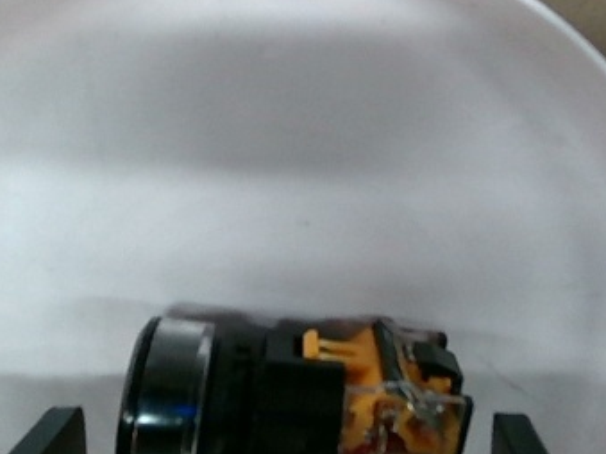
- Give me the depth of the pale pink plate located at column 249, row 138. Use centimeters. It may not be in the frame, in which case answer "skip".
- approx. 14.4 centimeters
- Give me the depth of the point at column 605, row 79. Use centimeters.
- approx. 12.1 centimeters
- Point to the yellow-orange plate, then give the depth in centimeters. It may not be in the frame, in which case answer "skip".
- skip
